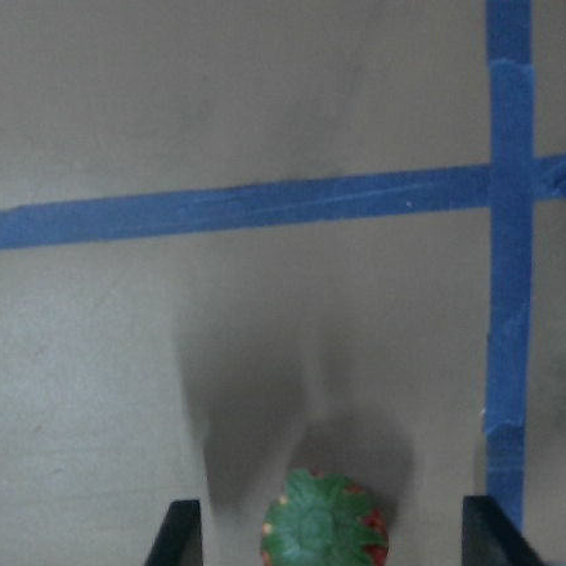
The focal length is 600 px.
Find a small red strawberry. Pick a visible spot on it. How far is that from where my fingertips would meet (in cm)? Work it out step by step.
Where the fingertips would meet: pixel (330, 525), depth ~ 16.0 cm
Small red strawberry: pixel (324, 547), depth ~ 13.5 cm
Forward = object depth - fingertip depth = 13.5 - 16.0 = -2.5 cm
Right of the fingertips ~ -0.3 cm
Down from the fingertips ~ -0.4 cm
Distance = sqrt(forward**2 + right**2 + down**2) = sqrt((-2.5)**2 + (-0.3)**2 + (-0.4)**2) = 2.5 cm
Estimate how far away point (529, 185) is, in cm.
14.1
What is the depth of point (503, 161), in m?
0.14
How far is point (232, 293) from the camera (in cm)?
14.7
